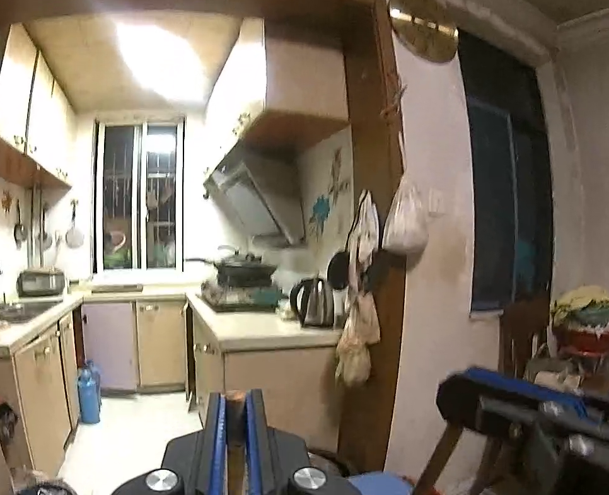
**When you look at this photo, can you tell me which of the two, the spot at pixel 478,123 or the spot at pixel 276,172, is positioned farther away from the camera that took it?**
the spot at pixel 276,172

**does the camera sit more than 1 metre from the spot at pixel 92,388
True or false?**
true

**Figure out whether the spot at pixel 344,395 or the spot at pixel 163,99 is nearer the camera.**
the spot at pixel 344,395

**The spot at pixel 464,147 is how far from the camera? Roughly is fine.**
approx. 1.5 metres

